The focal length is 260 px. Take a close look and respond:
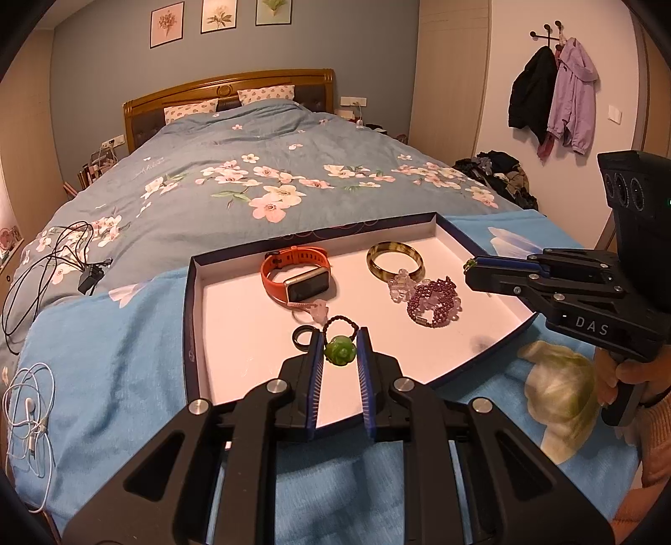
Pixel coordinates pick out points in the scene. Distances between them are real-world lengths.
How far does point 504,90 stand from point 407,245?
1.868m

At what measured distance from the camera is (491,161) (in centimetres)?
136.8

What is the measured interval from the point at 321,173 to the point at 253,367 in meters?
0.707

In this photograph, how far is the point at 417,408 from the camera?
67mm

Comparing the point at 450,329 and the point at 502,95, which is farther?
the point at 502,95

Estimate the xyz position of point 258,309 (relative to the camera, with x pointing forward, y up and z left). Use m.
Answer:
(0.220, -0.035, 0.071)

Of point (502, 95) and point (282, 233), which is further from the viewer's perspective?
point (502, 95)

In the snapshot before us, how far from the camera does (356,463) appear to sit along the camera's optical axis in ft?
0.419

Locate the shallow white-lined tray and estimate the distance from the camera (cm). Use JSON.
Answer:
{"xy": [235, 336], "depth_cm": 19.8}

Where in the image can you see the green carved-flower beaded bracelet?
(340, 351)

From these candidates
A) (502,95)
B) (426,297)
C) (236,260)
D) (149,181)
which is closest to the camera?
(426,297)

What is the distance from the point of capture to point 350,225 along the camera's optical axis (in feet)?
0.927

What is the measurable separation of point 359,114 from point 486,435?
255.3 centimetres

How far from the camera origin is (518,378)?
168 millimetres

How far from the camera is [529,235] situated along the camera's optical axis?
1.171 ft

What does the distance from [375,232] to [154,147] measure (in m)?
1.512

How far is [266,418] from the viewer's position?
64 mm

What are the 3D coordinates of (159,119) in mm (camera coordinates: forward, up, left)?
(1397, 1178, 1395)

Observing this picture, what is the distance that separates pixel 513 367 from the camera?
178 millimetres
